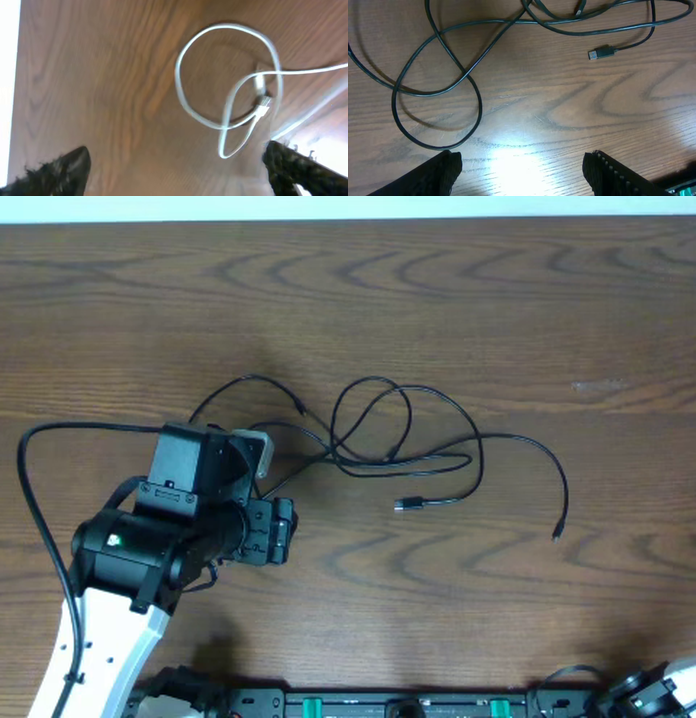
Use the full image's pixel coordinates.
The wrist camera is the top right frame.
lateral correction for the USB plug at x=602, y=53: Right 13 centimetres.
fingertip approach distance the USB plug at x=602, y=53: 21 centimetres.
